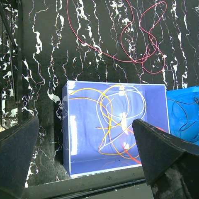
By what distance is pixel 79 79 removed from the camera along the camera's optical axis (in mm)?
375

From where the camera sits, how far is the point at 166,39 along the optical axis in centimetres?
50.0

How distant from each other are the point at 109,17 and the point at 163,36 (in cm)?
17.9

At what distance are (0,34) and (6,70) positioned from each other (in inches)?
3.10

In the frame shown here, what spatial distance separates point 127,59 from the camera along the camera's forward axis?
0.435m

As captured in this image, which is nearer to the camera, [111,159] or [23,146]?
[23,146]

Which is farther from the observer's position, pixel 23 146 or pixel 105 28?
pixel 105 28

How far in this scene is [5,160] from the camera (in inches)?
3.23

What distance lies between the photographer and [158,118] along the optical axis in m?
0.391

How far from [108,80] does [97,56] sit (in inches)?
2.61

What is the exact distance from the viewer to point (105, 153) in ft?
1.209

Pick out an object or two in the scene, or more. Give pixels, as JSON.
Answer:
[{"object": "red cable", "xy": [149, 33]}]

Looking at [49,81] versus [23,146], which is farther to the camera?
[49,81]

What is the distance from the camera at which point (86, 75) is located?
38.4cm

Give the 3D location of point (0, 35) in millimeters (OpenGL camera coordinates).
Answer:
(-207, 133, -321)

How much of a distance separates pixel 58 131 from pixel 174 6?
0.532 meters

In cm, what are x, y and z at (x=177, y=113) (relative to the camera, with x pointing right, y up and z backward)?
(21.8, -3.9, -46.8)

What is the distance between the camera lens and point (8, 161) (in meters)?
0.086
